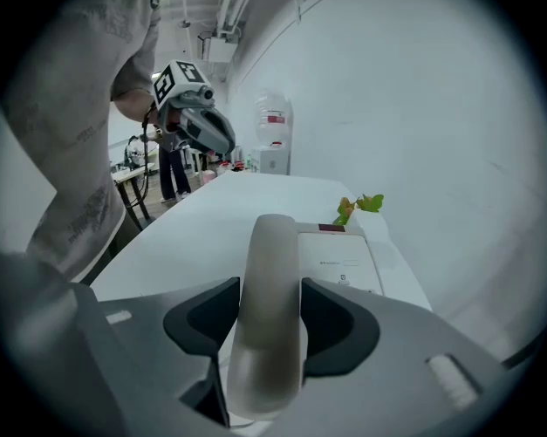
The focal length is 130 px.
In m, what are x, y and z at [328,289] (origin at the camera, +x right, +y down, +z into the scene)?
(0.032, 0.042, 0.069)

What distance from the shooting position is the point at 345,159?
0.642 meters

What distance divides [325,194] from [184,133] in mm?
449

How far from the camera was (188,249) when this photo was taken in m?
0.219

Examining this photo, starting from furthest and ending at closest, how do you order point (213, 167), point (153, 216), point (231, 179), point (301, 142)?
point (213, 167) > point (153, 216) > point (301, 142) > point (231, 179)

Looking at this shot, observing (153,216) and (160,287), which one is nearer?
(160,287)

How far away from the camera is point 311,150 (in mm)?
867

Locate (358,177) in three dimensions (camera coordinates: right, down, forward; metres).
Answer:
(0.443, -0.211, 0.594)

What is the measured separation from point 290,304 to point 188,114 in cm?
27.3

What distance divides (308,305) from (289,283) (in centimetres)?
2.3

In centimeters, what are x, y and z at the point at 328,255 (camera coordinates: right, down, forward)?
(6.6, 4.4, 14.8)

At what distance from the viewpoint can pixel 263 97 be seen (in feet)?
2.845

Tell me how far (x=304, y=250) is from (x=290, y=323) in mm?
86

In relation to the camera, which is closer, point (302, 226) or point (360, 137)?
point (302, 226)

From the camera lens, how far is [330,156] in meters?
0.733

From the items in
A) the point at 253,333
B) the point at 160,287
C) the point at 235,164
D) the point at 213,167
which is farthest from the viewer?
the point at 213,167

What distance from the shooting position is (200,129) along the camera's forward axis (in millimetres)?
164

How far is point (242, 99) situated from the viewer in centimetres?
190.0

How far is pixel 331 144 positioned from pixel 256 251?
2.760ft

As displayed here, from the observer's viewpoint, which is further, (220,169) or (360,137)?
(220,169)

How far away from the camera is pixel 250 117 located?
6.129ft

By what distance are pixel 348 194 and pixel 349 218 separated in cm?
28.3

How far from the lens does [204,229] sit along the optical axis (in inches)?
10.60
